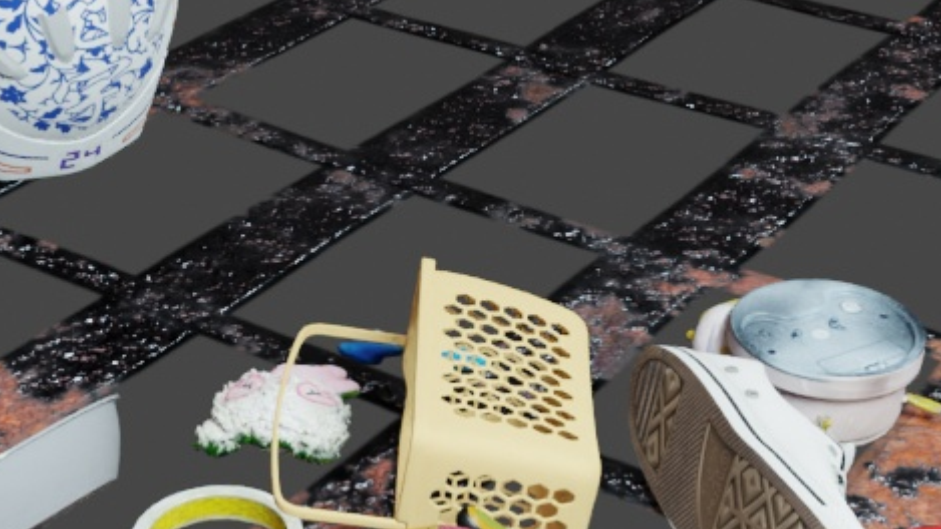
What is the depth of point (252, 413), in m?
1.092
